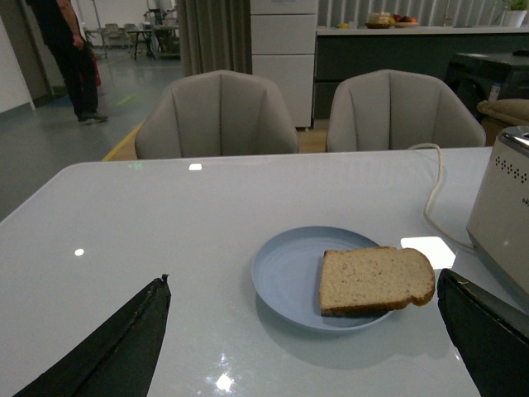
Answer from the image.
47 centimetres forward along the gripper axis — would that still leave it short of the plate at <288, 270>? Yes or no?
No
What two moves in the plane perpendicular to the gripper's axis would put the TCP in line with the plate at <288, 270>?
Right 2.6 centimetres / down 24.9 centimetres
